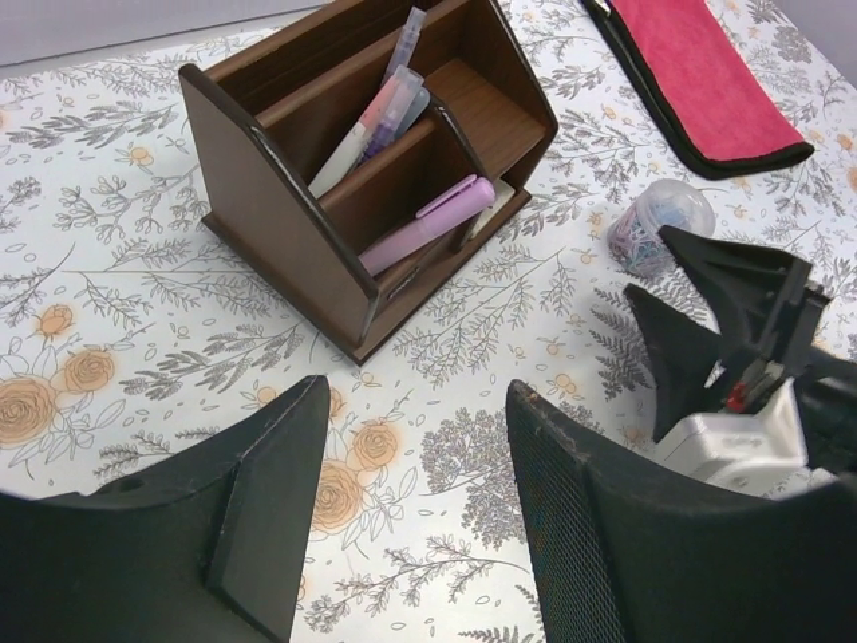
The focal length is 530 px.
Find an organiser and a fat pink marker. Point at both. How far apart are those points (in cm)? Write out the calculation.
Organiser: at (272, 110), depth: about 24.9 cm
Fat pink marker: at (469, 197), depth: about 29.2 cm
Offset in the image plane: about 10.3 cm
Depth offset = 29.2 - 24.9 = 4.3 cm
Distance = sqrt(offset in the image plane^2 + depth offset^2) = sqrt(10.3^2 + 4.3^2) = 11.2 cm
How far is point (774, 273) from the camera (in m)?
0.296
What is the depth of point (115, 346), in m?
0.318
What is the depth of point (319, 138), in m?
0.289
